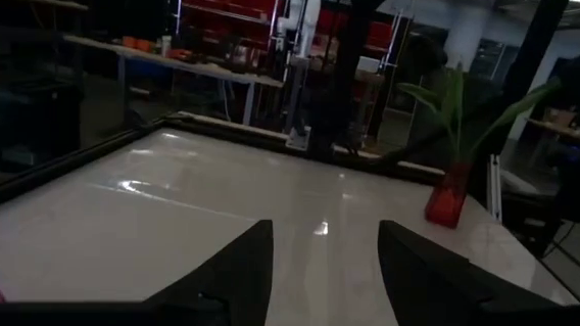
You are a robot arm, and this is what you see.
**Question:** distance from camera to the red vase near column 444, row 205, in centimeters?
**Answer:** I'd estimate 56.1 centimeters.

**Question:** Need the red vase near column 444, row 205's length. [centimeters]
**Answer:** 10.9 centimeters, roughly.

